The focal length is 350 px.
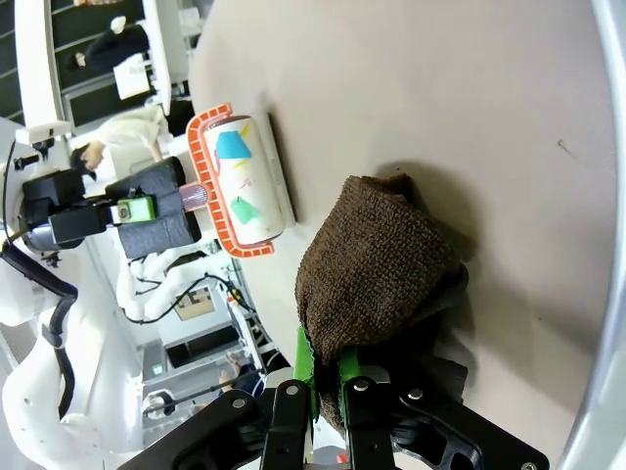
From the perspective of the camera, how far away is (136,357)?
4.825 metres

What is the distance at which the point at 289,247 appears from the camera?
40.3cm

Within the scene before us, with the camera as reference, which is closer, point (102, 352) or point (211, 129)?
point (211, 129)

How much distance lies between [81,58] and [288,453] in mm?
4113

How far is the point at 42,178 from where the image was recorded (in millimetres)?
305

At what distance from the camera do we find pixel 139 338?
16.176 ft

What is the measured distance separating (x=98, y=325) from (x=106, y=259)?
1.009 meters

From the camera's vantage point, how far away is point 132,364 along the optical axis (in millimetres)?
4558

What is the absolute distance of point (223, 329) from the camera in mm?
5080

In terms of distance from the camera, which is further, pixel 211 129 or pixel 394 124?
pixel 211 129

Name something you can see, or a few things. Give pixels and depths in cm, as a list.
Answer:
- cloth [377,263]: 13.1 cm

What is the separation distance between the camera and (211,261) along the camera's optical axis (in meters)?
2.155

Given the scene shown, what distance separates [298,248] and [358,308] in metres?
0.249

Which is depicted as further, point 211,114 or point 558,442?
point 211,114

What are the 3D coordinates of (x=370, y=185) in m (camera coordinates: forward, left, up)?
(0.145, -0.024, 0.024)

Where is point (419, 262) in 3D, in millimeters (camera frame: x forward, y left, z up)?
(126, -39, -7)

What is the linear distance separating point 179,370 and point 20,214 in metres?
4.941

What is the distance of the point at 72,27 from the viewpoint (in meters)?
3.588
